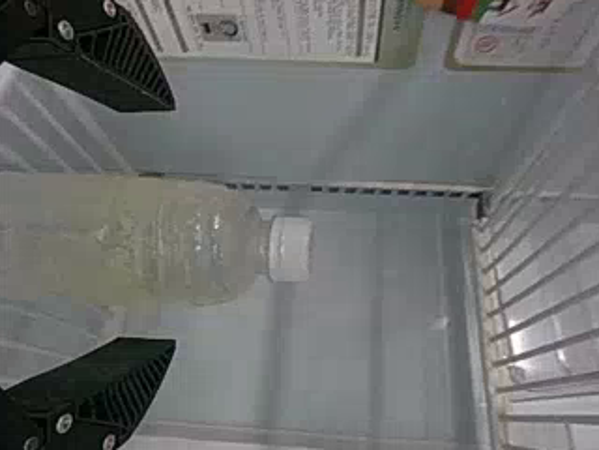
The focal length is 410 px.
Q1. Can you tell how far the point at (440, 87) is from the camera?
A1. 22.3 cm

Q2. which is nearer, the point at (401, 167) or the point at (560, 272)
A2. The point at (560, 272)

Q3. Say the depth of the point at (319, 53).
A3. 21.1 cm

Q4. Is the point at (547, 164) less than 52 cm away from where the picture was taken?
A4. Yes

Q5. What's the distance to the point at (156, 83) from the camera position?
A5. 17.0 cm

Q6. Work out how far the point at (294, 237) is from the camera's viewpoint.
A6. 17.9 cm

